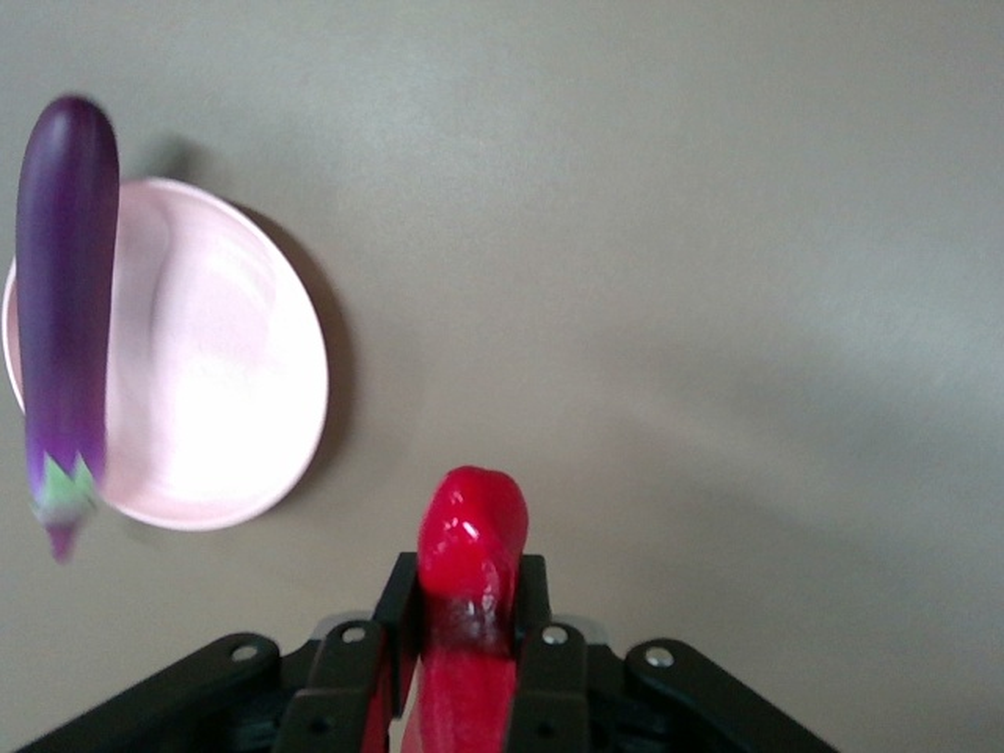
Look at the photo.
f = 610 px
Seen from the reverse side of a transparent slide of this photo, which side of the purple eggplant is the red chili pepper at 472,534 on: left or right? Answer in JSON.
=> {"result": "left"}
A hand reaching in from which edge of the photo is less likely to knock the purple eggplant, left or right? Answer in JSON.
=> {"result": "right"}
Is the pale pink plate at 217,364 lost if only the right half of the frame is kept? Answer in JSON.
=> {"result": "yes"}
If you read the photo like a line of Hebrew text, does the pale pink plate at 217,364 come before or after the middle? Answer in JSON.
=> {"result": "after"}
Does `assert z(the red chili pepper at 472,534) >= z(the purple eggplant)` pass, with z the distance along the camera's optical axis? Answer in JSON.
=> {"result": "no"}
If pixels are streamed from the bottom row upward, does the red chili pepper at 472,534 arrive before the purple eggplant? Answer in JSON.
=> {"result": "yes"}
